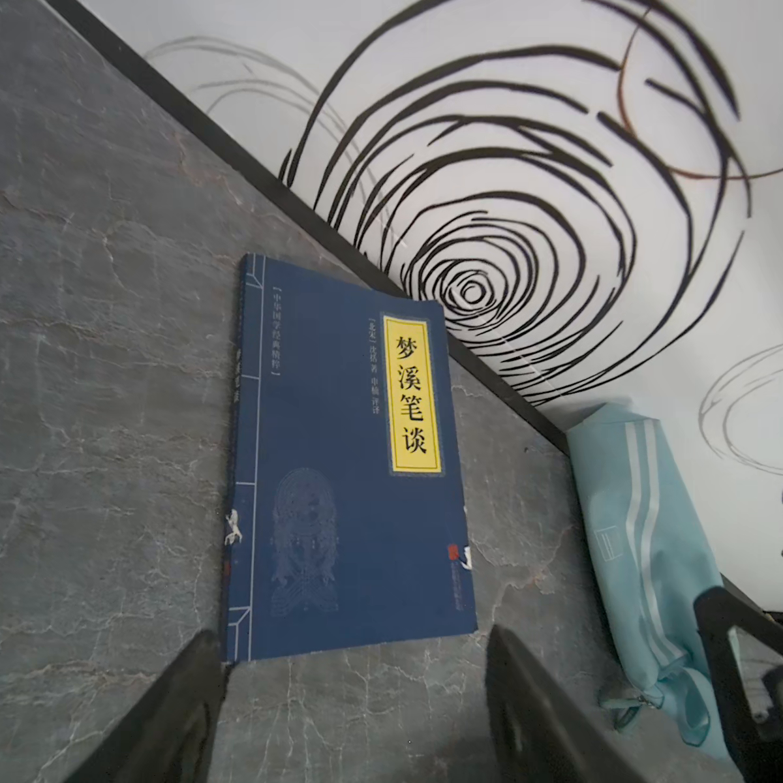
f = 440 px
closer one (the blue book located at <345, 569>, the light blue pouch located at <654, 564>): The blue book.
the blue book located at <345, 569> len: 18.4cm.
